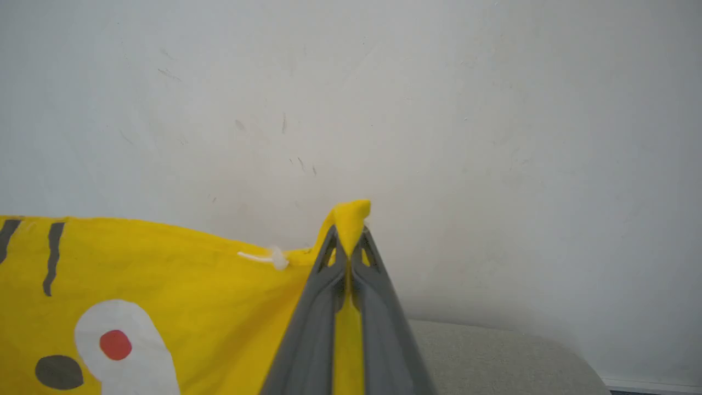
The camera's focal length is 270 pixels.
1. What's the depth of point 482,78 in this frame? I need it in millimetres.
It's 284 mm away.
2. camera distance: point 571,341 less than point 386,232?
No
3. Say which is nearer to the lens: point 149,58 or point 555,97.
That's point 555,97.
